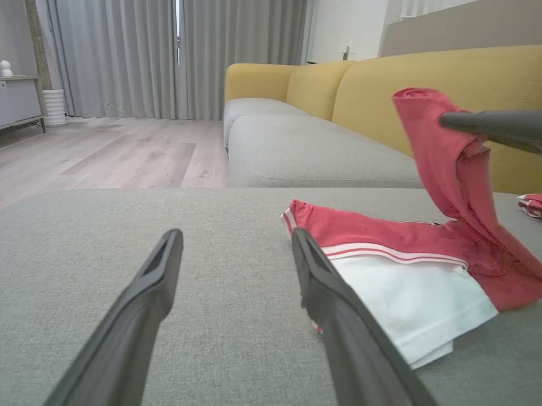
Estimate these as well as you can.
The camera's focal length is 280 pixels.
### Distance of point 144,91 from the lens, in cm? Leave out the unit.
323.6

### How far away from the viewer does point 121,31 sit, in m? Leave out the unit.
2.960

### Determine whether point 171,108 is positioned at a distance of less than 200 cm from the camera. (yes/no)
No.

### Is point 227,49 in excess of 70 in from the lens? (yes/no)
Yes.

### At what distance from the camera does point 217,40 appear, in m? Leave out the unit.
3.186

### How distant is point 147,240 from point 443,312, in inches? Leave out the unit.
11.3

